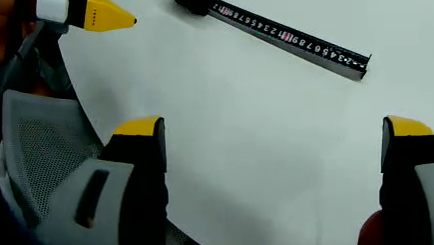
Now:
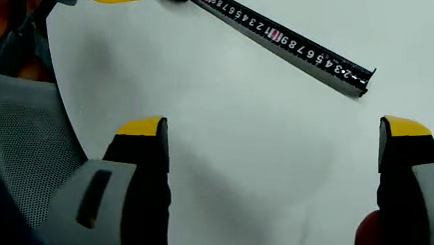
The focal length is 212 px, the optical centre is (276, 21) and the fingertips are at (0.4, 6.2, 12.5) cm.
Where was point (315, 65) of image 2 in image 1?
[322, 57]
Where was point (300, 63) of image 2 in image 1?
[310, 57]
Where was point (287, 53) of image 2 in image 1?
[299, 50]
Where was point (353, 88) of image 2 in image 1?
[355, 71]
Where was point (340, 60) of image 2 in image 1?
[342, 50]
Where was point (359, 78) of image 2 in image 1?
[359, 63]
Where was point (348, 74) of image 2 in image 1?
[350, 61]
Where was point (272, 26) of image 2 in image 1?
[284, 29]
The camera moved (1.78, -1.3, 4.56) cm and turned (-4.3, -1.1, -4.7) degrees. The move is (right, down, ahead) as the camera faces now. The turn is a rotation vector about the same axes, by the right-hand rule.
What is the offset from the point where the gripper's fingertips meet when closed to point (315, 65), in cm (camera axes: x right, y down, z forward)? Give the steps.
Match in image 1: (322, 57)
Lens distortion: small
With the camera's turn undone = (322, 57) rotated by (4.3, 1.1, 4.7) degrees = (323, 45)
Shift in y = 45 - 65 = -20 px
Pixels from centre = 45 - 21 = 24 px
Depth = (focal length · move down - pixels from centre · move ahead) / shift = (212 · (-1.3) - 24 · 4.56) / (-20) = (-275.6 - 109.44) / (-20) = -385.04 / (-20) = 19.3 cm
Right of the camera ≈ 3.7 cm
Down from the camera ≈ 4.1 cm
From the fingertips = (right, down, depth) - fingertips = (3.7, 4.1, 19.3) - (0.4, 6.2, 12.5) = (3.3, -2.1, 6.8) cm
Between the fingers? no
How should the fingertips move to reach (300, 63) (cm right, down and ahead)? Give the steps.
Match in image 1: (310, 57)
Lens distortion: small
With the camera's turn undone = (310, 57) rotated by (4.3, 1.1, 4.7) degrees = (311, 44)
Shift in y = 44 - 63 = -19 px
Pixels from centre = 44 - 21 = 23 px
Depth = (focal length · move down - pixels from centre · move ahead) / shift = (212 · (-1.3) - 23 · 4.56) / (-19) = (-275.6 - 104.88) / (-19) = -380.48 / (-19) = 20.0 cm
Right of the camera = (x - centre x) · depth / focal length = (300 - 276) · 20.0 / 212 = 2.3 cm
Down from the camera = (y - centre y) · depth / focal length = (63 - 21) · 20.0 / 212 = 4.0 cm
From the fingertips = (right, down, depth) - fingertips = (2.3, 4.0, 20.0) - (0.4, 6.2, 12.5) = (1.9, -2.2, 7.5) cm
Between the fingers? no
